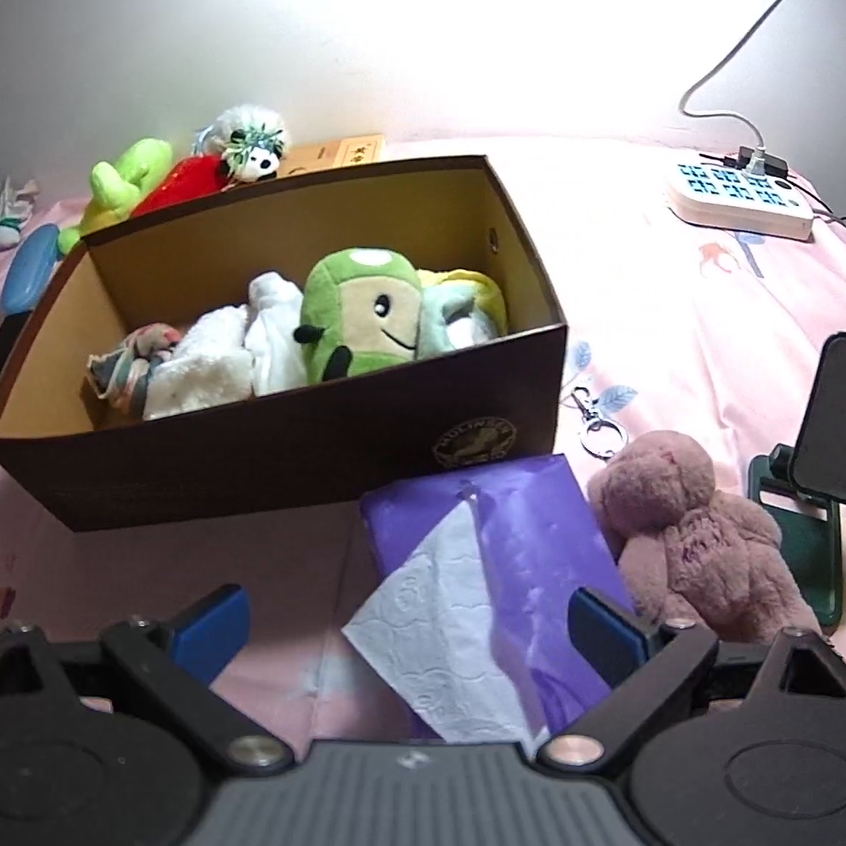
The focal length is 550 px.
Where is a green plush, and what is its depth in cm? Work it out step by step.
Location: (362, 297)
Opposite edges: (301, 322), (421, 298)
Size in the image = sqrt((421 - 301)**2 + (322 - 298)**2) = 122 px
Physical size ~ 6.9 cm
Depth = focal length * physical size / size in the image = 550 * 6.9 / 122 = 31.1 cm
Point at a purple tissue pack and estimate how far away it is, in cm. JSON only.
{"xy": [539, 540], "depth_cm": 21.7}
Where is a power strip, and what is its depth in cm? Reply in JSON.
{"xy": [705, 195], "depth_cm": 43.8}
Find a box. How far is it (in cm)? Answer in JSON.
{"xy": [329, 441], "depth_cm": 25.3}
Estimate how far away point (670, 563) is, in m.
0.233
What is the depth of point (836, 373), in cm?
20.4
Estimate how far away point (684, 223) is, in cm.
45.7
